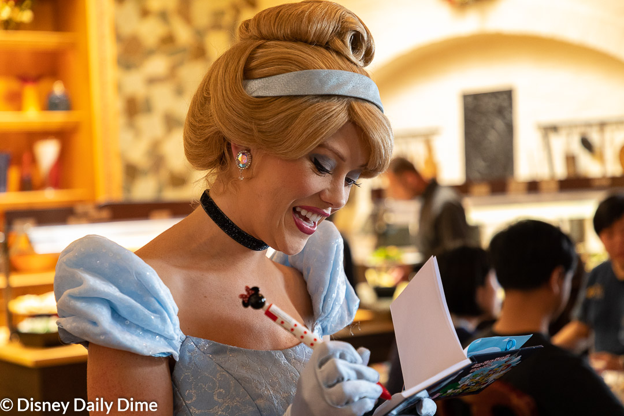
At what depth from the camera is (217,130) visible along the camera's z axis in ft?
3.50

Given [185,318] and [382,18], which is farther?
[382,18]

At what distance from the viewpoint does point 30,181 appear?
4562 mm

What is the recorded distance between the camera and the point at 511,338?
96cm

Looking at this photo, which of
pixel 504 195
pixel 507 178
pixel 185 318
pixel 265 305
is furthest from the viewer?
pixel 507 178

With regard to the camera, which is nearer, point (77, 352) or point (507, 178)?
point (77, 352)

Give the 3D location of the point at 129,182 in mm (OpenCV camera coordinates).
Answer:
(-1395, -192, 5129)

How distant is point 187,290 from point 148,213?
84.7 inches

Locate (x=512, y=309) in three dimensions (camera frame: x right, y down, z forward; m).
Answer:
(0.57, 0.29, 1.90)

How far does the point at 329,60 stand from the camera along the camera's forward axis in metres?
1.03

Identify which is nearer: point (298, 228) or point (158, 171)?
point (298, 228)

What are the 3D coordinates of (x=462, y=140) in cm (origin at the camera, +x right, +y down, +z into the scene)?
(124, -55, 554)

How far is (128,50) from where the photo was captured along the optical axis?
5098 millimetres

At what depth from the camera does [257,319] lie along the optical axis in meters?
1.14

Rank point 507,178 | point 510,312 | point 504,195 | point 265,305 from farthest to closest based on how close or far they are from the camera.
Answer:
1. point 507,178
2. point 504,195
3. point 510,312
4. point 265,305

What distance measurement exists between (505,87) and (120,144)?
119 inches

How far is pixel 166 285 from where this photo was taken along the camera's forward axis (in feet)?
3.41

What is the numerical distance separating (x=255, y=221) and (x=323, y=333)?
0.35 metres

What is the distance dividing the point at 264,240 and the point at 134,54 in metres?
4.44

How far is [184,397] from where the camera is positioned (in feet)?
3.30

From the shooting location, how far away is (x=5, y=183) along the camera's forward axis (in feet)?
14.6

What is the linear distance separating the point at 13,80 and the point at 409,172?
2712 millimetres

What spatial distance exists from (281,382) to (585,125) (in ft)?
14.8
